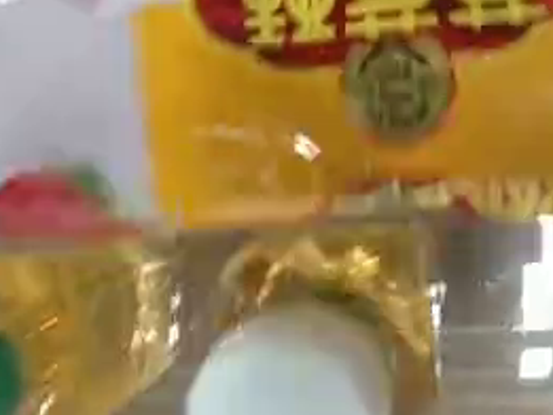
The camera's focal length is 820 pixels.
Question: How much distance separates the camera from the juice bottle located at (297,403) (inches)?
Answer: 6.0 in

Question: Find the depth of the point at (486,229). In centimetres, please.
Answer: 30.0 cm

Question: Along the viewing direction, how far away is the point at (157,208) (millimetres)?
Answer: 138 mm

